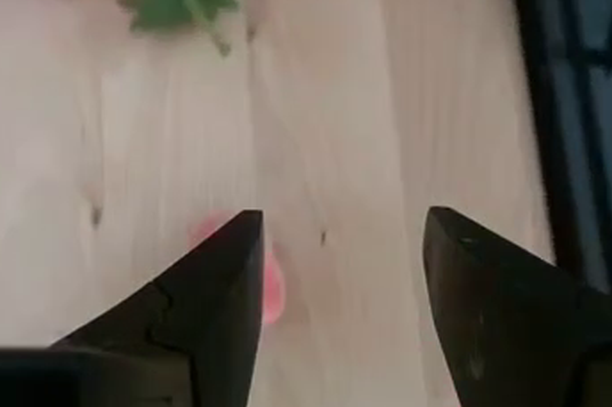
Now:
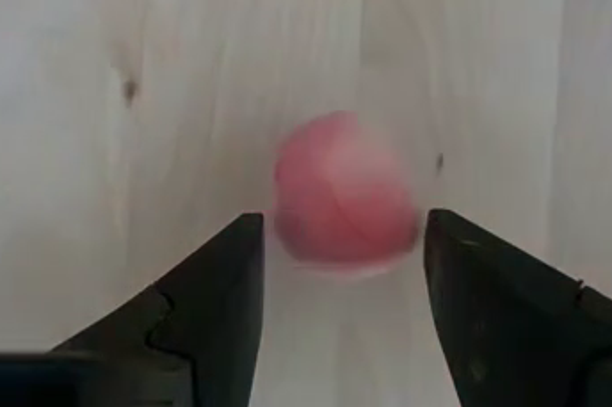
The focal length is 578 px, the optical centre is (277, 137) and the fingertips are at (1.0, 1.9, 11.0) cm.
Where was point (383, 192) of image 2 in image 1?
[280, 262]
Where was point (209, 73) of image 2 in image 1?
[151, 196]
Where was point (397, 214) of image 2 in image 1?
[287, 276]
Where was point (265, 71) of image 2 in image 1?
[192, 191]
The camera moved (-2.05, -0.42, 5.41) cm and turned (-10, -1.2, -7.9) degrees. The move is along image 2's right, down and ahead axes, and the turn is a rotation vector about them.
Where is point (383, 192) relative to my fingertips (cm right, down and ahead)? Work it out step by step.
Match in image 1: (280, 262)
Lens distortion: small
Without the rotation = (280, 262) rotated by (10, 1.2, 7.9) degrees = (282, 160)
Parallax in x = 282 − 383 = -101 px
Pixels from centre = 282 − 277 = 5 px
Depth = (focal length × move right − pixels from centre × move ahead) ÷ parallax = (578 × (-2.05) − 5 × 5.41) ÷ (-101) = (-1184.9 − 27.05) ÷ (-101) = -1211.95 ÷ (-101) = 12.0 cm
Right of the camera = (x − centre x) × depth ÷ focal length = (383 − 277) × 12.0 ÷ 578 = 2.2 cm
Down from the camera = (y − centre y) × depth ÷ focal length = (192 − 137) × 12.0 ÷ 578 = 1.1 cm
From the fingertips = (right, down, depth) − fingertips = (2.2, 1.1, 12.0) − (1.0, 1.9, 11.0) = (1.2, -0.8, 1.0) cm
Would the fingertips close on that exact spot? maybe
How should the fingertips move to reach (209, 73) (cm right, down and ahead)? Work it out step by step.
Match in image 1: (151, 196)
Lens distortion: small
Without the rotation = (151, 196) rotated by (10, 1.2, 7.9) degrees = (164, 78)
Parallax in x = 164 − 209 = -45 px
Pixels from centre = 164 − 277 = -113 px
Depth = (focal length × move right − pixels from centre × move ahead) ÷ parallax = (578 × (-2.05) − (-113) × 5.41) ÷ (-45) = (-1184.9 − (-611.33)) ÷ (-45) = -573.57 ÷ (-45) = 12.7 cm
Right of the camera = (x − centre x) × depth ÷ focal length = (209 − 277) × 12.7 ÷ 578 = -1.5 cm
Down from the camera = (y − centre y) × depth ÷ focal length = (73 − 137) × 12.7 ÷ 578 = -1.4 cm
From the fingertips = (right, down, depth) − fingertips = (-1.5, -1.4, 12.7) − (1.0, 1.9, 11.0) = (-2.5, -3.3, 1.7) cm
Would the fingertips close on that exact spot? no
